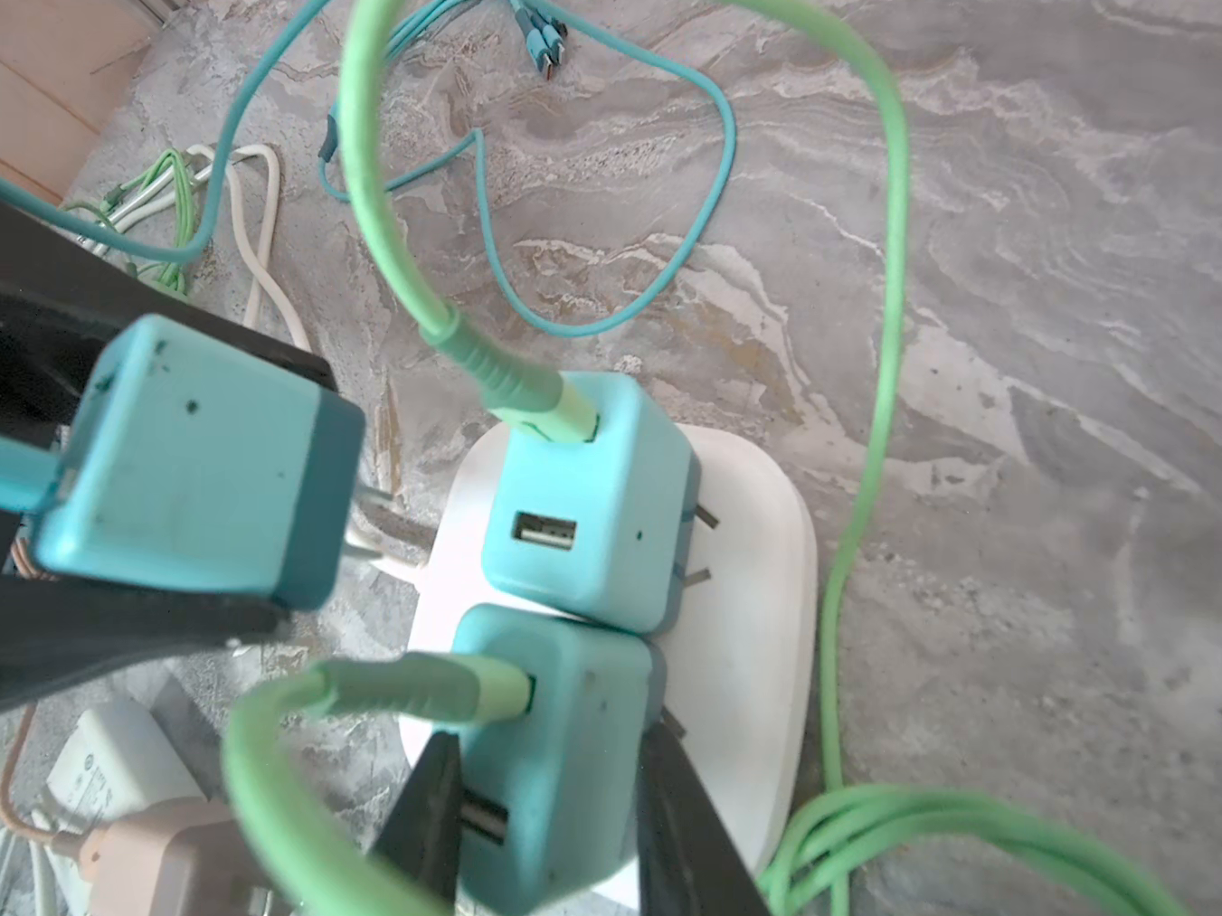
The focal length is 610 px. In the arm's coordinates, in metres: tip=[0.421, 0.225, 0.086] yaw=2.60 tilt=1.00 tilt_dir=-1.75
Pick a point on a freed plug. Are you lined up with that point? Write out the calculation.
Freed plug: pixel (198, 467)
Spot straight below the gripper: (527, 762)
Gap right in the image ≈ -0.041 m
Gap up in the image ≈ 0.041 m
Image right, in the arm's axes = (cos(yaw), sin(yaw)) = (cos(2.60), sin(2.60)) = (-0.857, 0.516)
Image up, in the arm's axes = (-sin(yaw), cos(yaw)) = (-0.516, -0.857)
Move = gap right × image right + gap up × image up = -0.041 × (-0.857, 0.516) + 0.041 × (-0.516, -0.857) = (0.014, -0.056) m
Target = tip + move = (0.421, 0.225) + (0.014, -0.056) = (0.435, 0.169) m
Length of the move = √(0.014² + (-0.056)²) = 0.058 m
Lined up (within 0.02 m)? 0.058 ≥ 0.02, so no
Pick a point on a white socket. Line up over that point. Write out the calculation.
White socket: pixel (751, 544)
Spot straight below the gripper: (527, 762)
Gap right in the image ≈ 0.032 m
Gap up in the image ≈ 0.036 m
Image right, in the arm's axes = (cos(yaw), sin(yaw)) = (cos(2.60), sin(2.60)) = (-0.857, 0.516)
Image up, in the arm's axes = (-sin(yaw), cos(yaw)) = (-0.516, -0.857)
Move = gap right × image right + gap up × image up = 0.032 × (-0.857, 0.516) + 0.036 × (-0.516, -0.857) = (-0.046, -0.014) m
Target = tip + move = (0.421, 0.225) + (-0.046, -0.014) = (0.375, 0.211) m
Length of the move = √((-0.046)² + (-0.014)²) = 0.048 m
Lined up already (within 0.02 m)? 0.048 ≥ 0.02, so no
